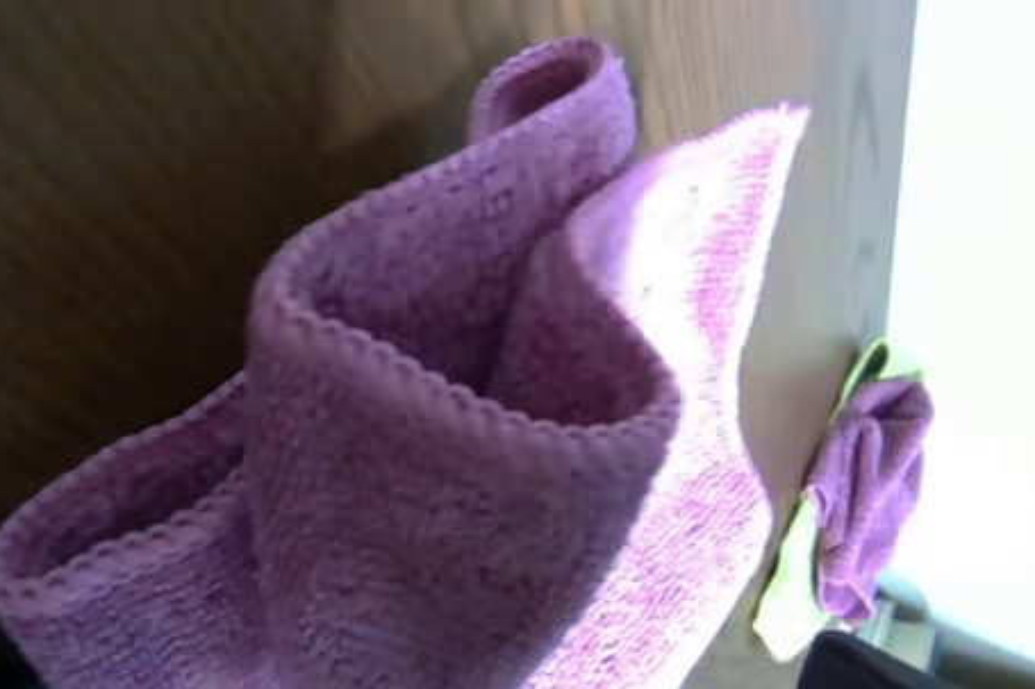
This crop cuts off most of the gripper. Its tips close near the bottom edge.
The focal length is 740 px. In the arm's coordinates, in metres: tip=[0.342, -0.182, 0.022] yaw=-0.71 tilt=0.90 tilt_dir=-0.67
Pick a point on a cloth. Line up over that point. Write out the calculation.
Cloth: pixel (472, 524)
Going straight down, the gripper lands at: (423, 672)
Offset right in the image ~ -0.006 m (measured in the arm's xy plane; from this camera angle, the point appears right of the landing spot)
Offset up in the image ~ 0.029 m
Image right, in the arm's axes = (cos(yaw), sin(yaw)) = (cos(-0.71), sin(-0.71)) = (0.758, -0.652)
Image up, in the arm's axes = (-sin(yaw), cos(yaw)) = (0.652, 0.758)
Move = offset right * image right + offset up * image up = -0.006 * (0.758, -0.652) + 0.029 * (0.652, 0.758) = (0.014, 0.026) m
New position = tip + move = (0.342, -0.182) + (0.014, 0.026) = (0.356, -0.156) m
Distance to move = sqrt(0.014**2 + 0.026**2) = 0.030 m
Lined up before the move (within 0.02 m)? 0.030 >= 0.02, so no
